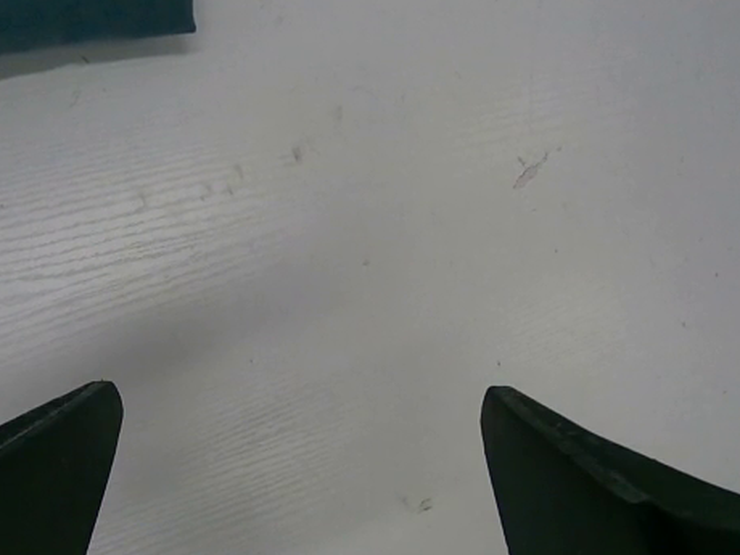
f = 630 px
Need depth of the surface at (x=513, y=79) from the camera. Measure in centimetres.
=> ~35.1 centimetres
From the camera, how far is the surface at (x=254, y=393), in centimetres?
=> ~29.3 centimetres
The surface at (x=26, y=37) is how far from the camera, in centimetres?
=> ~24.0 centimetres
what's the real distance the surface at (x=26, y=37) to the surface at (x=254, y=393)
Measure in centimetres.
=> ~17.6 centimetres
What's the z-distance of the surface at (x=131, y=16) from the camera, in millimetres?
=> ~253 millimetres
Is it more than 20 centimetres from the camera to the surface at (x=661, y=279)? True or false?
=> true
